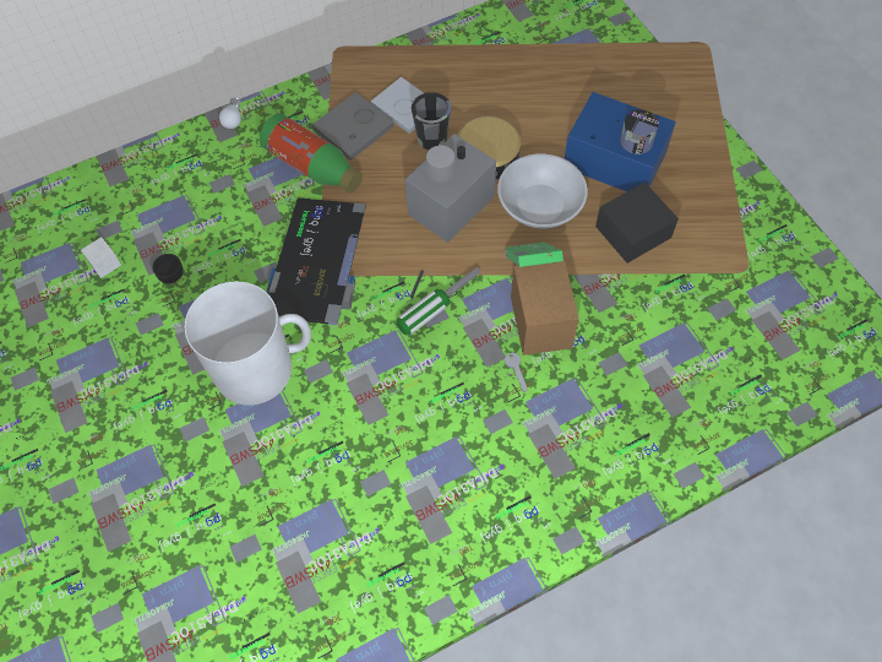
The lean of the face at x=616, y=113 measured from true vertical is 90 deg.
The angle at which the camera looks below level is 62 deg.
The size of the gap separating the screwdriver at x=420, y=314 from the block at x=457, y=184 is 5.7 centimeters.
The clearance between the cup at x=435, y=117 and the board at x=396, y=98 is 0.9 centimeters.
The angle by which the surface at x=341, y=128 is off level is 0 deg.
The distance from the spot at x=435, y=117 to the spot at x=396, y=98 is 7.3 centimeters.
